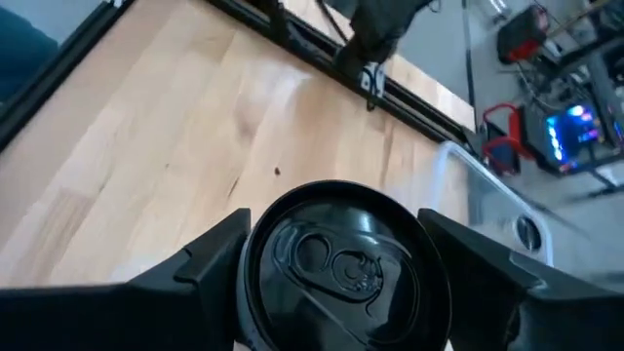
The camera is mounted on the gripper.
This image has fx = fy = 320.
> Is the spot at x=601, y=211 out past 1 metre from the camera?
Yep
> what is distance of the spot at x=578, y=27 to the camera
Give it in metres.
It's about 3.021 metres away.
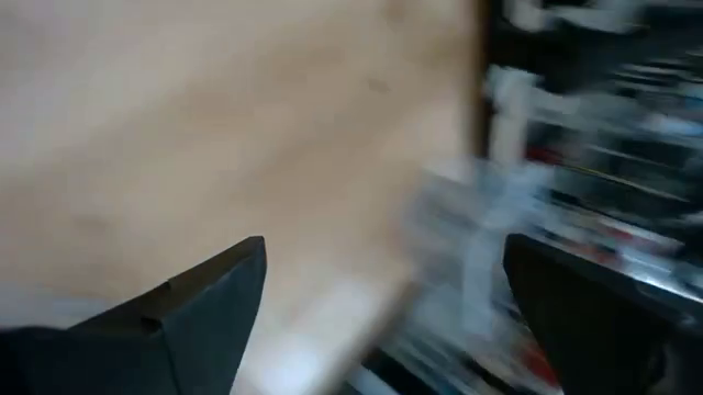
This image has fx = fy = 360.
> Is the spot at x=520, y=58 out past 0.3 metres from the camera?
Yep
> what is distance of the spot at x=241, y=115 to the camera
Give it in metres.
It's about 0.299 metres away.
